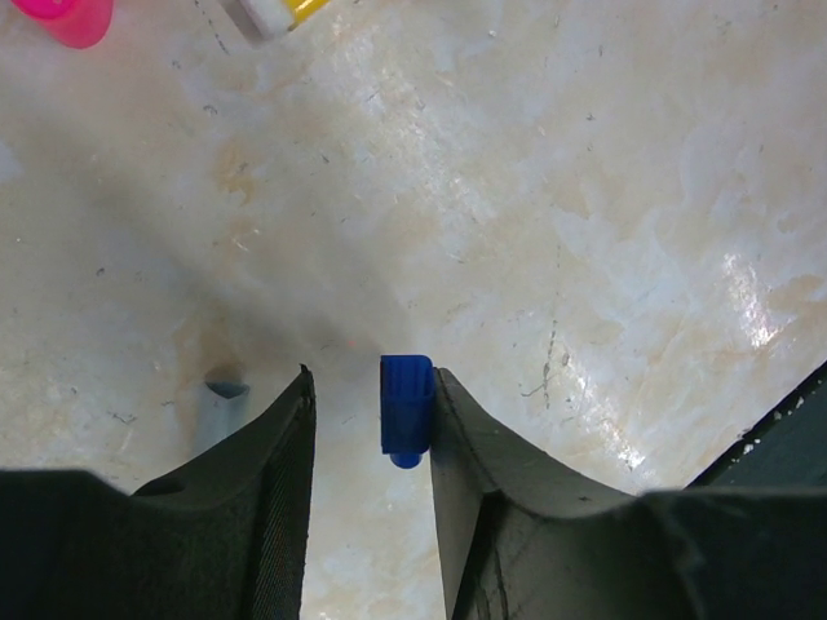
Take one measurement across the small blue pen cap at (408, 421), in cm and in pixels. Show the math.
True size ≈ 3.0 cm
Edges: (408, 355), (408, 468)
Size in pixels = 468 − 355 = 113 px
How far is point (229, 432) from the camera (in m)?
0.153
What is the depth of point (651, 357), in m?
0.202
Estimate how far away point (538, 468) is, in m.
0.083
